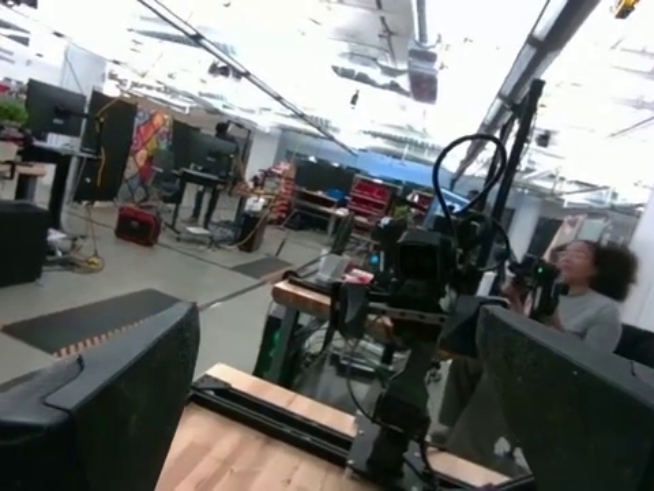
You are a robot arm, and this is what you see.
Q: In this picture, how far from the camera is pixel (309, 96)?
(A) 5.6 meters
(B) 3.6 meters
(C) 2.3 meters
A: (A)
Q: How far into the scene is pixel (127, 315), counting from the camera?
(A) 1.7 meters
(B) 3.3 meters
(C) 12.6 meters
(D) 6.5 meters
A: (B)
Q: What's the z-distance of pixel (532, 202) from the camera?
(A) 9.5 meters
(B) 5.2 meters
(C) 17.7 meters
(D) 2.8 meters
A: (B)
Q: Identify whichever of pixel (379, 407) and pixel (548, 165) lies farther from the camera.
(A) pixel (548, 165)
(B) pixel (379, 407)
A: (A)
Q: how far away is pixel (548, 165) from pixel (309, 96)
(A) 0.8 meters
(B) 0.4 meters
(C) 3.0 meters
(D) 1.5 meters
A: (C)
